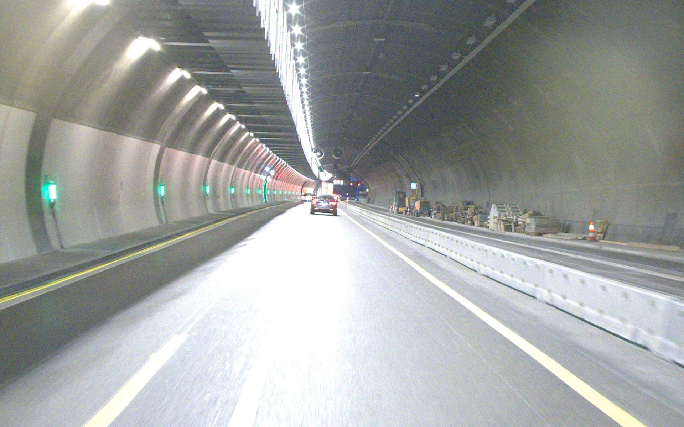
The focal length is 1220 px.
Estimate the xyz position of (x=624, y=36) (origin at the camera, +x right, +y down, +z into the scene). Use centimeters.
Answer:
(794, -479, 3406)

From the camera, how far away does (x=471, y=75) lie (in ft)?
188

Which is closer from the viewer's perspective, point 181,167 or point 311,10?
point 311,10

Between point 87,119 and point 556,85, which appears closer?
point 87,119

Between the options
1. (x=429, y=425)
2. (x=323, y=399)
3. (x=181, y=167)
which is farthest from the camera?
(x=181, y=167)

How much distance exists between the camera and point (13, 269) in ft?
70.3

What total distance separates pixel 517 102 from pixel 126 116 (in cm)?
2534

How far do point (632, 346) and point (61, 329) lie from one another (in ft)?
19.8

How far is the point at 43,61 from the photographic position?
77.0 ft

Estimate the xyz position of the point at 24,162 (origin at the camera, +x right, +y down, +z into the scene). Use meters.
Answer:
(-6.38, -0.94, 24.69)

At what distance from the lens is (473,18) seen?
1701 inches

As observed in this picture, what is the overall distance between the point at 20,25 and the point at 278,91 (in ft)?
88.7

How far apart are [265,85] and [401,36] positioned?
8.90m

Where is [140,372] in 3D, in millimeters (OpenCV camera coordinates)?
(-1665, 1356, 10177)

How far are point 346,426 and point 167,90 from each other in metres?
31.3

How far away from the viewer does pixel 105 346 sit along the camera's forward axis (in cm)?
1184

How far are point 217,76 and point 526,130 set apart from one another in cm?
2269

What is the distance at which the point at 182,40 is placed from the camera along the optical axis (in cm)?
3385

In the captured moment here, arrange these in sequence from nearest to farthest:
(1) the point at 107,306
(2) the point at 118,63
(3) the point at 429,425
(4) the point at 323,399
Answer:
(3) the point at 429,425, (4) the point at 323,399, (1) the point at 107,306, (2) the point at 118,63

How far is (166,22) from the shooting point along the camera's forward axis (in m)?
30.4

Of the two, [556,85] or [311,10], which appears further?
[556,85]

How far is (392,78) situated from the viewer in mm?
71227

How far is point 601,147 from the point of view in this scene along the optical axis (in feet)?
153
